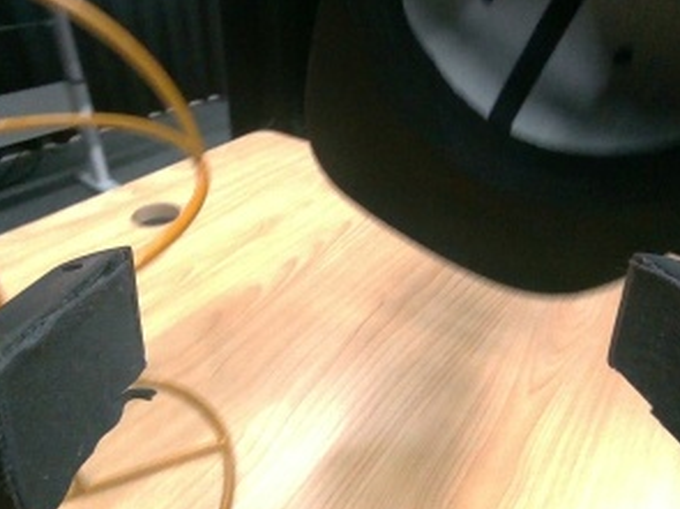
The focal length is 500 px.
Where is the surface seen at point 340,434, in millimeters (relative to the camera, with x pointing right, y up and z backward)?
(0, -109, -304)

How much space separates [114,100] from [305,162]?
1.974 metres

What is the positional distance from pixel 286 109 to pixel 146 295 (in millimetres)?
1268

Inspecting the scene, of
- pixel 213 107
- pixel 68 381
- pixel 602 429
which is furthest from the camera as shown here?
pixel 213 107

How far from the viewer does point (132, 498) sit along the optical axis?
26.5 cm

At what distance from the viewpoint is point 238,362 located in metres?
0.348

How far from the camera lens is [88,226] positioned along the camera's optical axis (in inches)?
19.40

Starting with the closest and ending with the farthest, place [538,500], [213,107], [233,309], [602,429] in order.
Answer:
[538,500], [602,429], [233,309], [213,107]

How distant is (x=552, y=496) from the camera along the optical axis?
274 mm

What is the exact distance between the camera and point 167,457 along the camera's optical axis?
28.4cm

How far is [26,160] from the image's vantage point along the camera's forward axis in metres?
1.939

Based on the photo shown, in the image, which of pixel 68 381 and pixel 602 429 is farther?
pixel 602 429

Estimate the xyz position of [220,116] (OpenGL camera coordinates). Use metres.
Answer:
(-0.603, 0.695, -2.499)

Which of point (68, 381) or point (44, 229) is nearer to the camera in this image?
point (68, 381)

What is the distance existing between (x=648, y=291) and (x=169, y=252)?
431 millimetres

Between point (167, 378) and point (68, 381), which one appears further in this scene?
point (167, 378)

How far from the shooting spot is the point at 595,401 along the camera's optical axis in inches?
12.97

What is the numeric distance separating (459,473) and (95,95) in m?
2.357

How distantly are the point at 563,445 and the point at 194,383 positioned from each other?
0.235 meters

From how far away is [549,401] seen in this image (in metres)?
0.328

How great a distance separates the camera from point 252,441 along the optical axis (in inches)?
11.72

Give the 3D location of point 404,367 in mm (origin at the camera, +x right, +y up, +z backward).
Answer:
(45, -79, -350)

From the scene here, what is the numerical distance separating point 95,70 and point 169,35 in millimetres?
393
